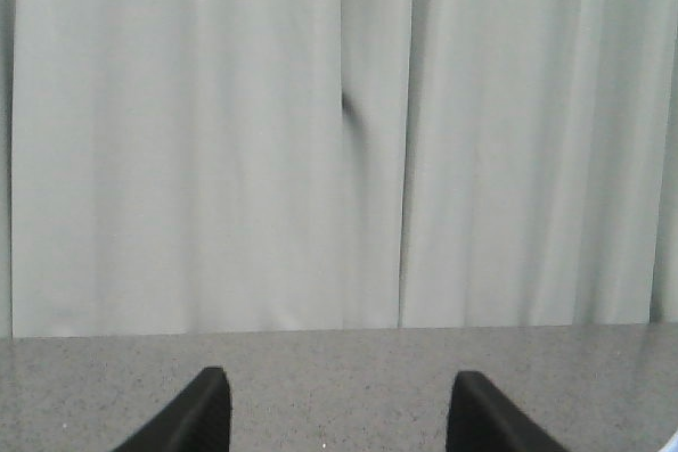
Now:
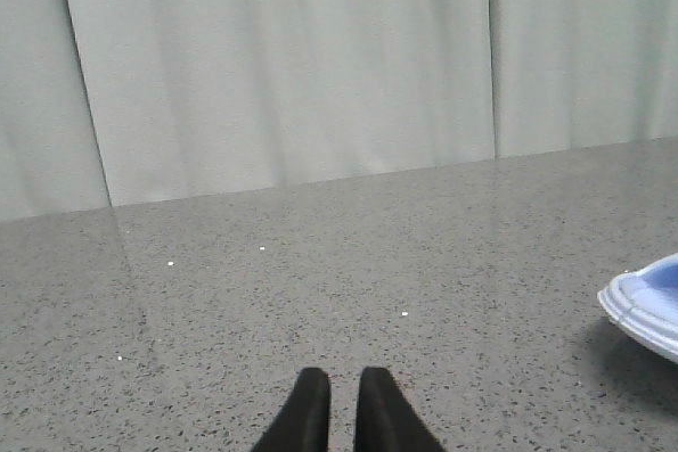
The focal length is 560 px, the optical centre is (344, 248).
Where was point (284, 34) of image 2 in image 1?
[217, 196]
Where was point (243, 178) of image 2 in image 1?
[155, 321]
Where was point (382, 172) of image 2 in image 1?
[292, 329]
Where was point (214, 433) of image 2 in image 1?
out of view
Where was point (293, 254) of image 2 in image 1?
hidden
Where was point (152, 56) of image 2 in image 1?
[84, 203]
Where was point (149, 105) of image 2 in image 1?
[73, 246]
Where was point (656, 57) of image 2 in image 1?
[538, 256]
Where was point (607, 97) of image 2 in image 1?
[497, 284]
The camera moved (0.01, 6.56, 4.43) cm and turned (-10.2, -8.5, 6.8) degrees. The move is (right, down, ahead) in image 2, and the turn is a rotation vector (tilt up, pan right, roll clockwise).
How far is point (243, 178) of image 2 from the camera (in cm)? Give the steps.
In image 1: (155, 321)
Lens distortion: small
Without the rotation = (155, 321) rotated by (10.2, 8.5, -6.8) degrees = (249, 236)
Shift in y = 236 - 178 = 58 px
Pixels from centre = 236 - 248 = -12 px
Depth = (focal length · move down - pixels from centre · move ahead) / shift = (560 · 6.56 - (-12) · 4.43) / 58 = (3673.6 - (-53.16)) / 58 = 3726.76 / 58 = 64.3 cm
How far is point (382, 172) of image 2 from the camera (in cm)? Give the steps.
In image 1: (292, 329)
Lens distortion: small
Without the rotation = (292, 329) rotated by (10.2, 8.5, -6.8) degrees = (379, 229)
Shift in y = 229 - 172 = 57 px
Pixels from centre = 229 - 248 = -19 px
Depth = (focal length · move down - pixels from centre · move ahead) / shift = (560 · 6.56 - (-19) · 4.43) / 57 = (3673.6 - (-84.17)) / 57 = 3757.77 / 57 = 65.9 cm
